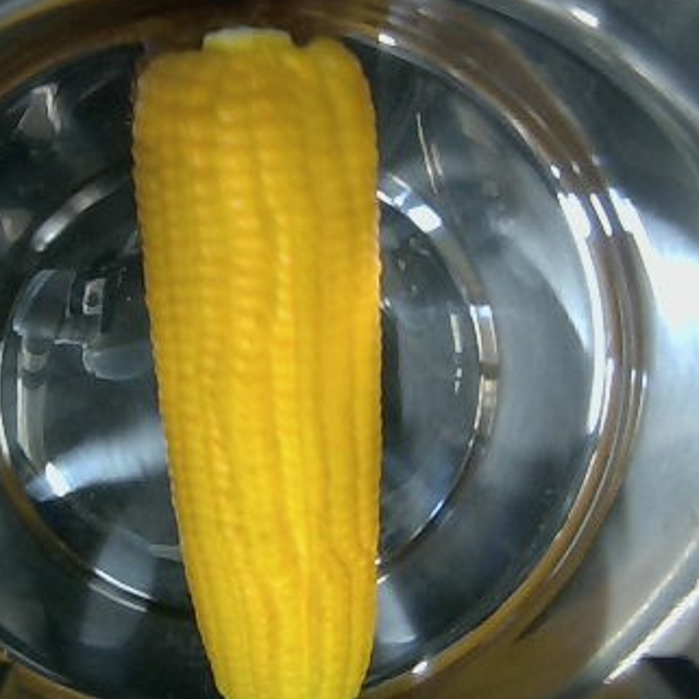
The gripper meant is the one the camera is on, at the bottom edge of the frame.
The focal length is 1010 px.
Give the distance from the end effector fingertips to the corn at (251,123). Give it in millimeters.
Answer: The gap is 98 mm.
